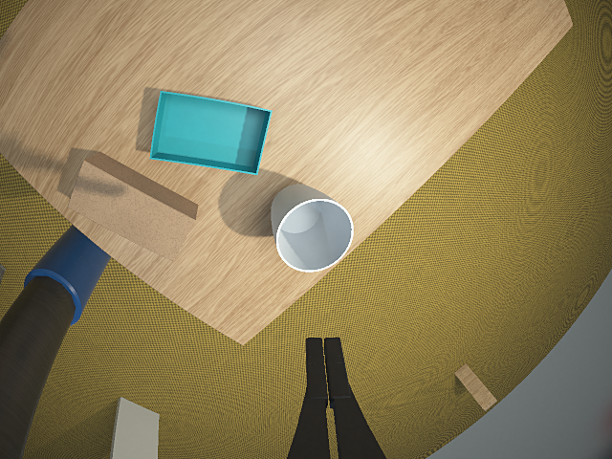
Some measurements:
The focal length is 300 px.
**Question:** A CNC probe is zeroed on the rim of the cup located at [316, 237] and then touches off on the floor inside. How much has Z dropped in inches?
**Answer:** 2.8

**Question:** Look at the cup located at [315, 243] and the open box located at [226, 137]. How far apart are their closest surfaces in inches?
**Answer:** 1.3

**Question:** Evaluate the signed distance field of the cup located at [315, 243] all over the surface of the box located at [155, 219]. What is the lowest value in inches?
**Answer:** 2.9

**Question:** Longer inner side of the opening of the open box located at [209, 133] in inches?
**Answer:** 4.0

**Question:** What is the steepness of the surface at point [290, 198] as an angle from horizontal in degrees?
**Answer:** 85

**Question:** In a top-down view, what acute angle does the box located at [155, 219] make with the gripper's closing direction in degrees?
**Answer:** 35

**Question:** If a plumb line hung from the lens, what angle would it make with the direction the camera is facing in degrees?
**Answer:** 29

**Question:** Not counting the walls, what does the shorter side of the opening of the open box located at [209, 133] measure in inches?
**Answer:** 2.3

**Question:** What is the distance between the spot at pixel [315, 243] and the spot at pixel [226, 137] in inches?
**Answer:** 5.8

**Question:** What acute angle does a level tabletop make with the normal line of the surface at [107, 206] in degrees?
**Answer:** 90

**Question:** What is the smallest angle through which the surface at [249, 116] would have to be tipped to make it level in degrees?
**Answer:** 0

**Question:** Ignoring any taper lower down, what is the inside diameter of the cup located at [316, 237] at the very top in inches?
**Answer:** 2.8

